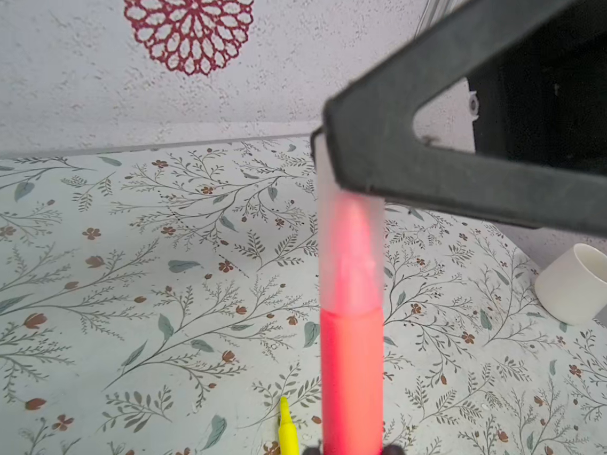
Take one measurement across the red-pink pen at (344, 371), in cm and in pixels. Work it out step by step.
True size ≈ 1.5 cm
Edges: (321, 372), (383, 371)
Size in the image = √((383 - 321)² + (372 - 371)²) = 62 px
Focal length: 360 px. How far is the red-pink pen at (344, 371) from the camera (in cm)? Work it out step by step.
Depth = focal length · true size / size in the image = 360 · 1.5 / 62 = 8.7 cm
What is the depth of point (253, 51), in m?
0.566
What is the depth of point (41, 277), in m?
0.342
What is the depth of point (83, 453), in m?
0.266
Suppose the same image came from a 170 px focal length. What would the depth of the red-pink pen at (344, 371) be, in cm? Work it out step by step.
Depth = focal length · true size / size in the image = 170 · 1.5 / 62 = 4.1 cm
